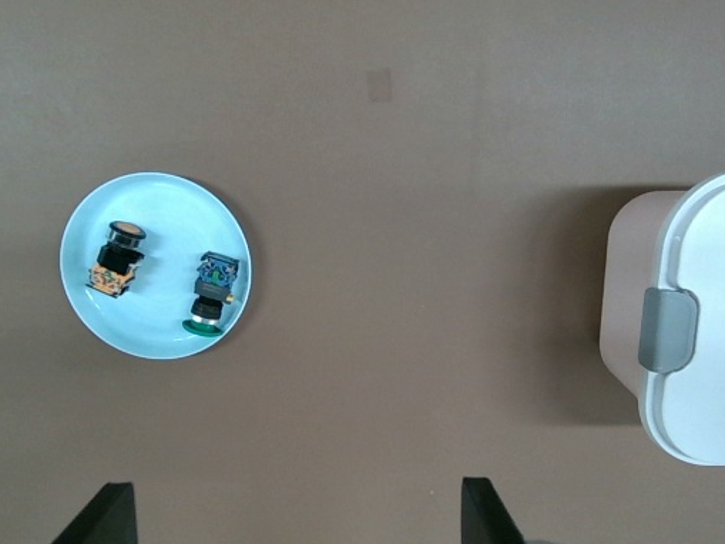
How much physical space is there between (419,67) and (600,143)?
0.628ft

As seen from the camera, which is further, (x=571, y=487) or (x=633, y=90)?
(x=571, y=487)

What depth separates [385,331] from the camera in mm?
572

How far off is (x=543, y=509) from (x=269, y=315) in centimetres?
37.8

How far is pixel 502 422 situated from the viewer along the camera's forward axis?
0.600 m

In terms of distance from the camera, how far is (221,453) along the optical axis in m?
0.588

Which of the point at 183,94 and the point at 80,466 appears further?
the point at 80,466

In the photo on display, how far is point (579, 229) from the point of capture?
0.563 metres

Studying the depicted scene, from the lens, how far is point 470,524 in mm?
140

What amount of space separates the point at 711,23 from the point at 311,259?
438 mm

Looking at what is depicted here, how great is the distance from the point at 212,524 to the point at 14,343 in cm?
28.9

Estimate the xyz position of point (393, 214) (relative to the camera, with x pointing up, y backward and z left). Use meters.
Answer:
(0.057, -0.549, -0.030)

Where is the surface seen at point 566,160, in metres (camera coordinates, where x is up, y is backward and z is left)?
(0.109, -0.549, -0.198)

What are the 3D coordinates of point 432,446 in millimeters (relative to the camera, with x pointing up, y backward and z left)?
(-190, -601, -75)

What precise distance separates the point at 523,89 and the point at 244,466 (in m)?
0.482

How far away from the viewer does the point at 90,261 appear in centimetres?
53.5

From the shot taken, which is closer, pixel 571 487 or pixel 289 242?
pixel 289 242

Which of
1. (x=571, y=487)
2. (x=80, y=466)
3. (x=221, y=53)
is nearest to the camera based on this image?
(x=221, y=53)

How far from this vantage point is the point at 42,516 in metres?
0.590

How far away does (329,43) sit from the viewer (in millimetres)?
514

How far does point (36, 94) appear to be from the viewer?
506 millimetres

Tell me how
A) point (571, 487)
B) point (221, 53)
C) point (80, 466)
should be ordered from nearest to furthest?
point (221, 53), point (80, 466), point (571, 487)

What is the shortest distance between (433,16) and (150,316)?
0.400 meters
